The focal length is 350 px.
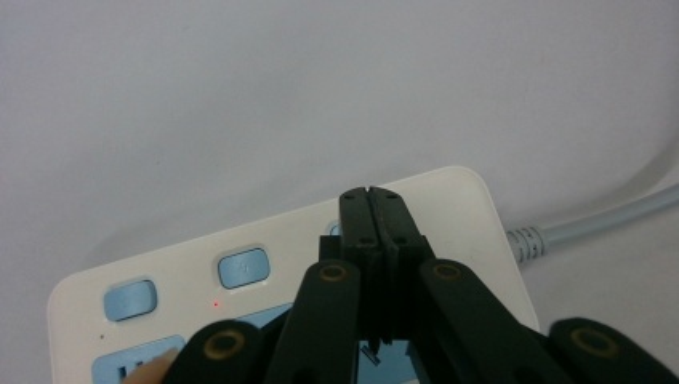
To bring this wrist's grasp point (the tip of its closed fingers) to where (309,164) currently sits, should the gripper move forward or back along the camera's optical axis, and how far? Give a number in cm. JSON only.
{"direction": "forward", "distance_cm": 5.0}

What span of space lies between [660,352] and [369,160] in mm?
143

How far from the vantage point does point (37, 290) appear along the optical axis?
15.7 centimetres

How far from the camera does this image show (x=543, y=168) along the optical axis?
0.524 ft

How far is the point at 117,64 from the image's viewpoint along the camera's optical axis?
0.18 metres

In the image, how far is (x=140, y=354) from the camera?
120 mm

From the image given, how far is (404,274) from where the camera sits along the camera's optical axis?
0.08m

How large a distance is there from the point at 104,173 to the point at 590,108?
0.773 ft

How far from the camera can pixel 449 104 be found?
6.59 inches

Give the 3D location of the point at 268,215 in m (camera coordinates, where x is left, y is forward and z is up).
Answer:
(0.033, 0.159, -0.010)

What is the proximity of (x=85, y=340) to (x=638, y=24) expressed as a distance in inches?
11.02

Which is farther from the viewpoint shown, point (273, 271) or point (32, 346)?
point (32, 346)

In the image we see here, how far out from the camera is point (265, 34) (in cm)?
17.9

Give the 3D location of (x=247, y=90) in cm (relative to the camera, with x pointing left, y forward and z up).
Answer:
(4.6, 17.2, 5.1)

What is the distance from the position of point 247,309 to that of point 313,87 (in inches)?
4.23

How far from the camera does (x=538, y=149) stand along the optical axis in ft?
0.53

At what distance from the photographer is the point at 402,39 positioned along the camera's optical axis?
17.5cm

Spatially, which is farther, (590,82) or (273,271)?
(590,82)

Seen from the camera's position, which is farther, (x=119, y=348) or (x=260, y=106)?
(x=260, y=106)

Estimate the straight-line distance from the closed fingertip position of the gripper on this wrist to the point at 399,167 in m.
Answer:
0.06

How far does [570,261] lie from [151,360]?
0.17 meters

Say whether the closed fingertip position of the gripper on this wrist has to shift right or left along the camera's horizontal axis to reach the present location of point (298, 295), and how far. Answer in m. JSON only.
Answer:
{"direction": "left", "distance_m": 0.017}

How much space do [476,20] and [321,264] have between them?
0.541 ft

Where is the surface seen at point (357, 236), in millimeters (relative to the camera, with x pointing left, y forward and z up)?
(-4, 81, -10)

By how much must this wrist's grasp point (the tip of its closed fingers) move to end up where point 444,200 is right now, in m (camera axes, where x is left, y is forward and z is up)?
(-0.028, 0.013, 0.004)
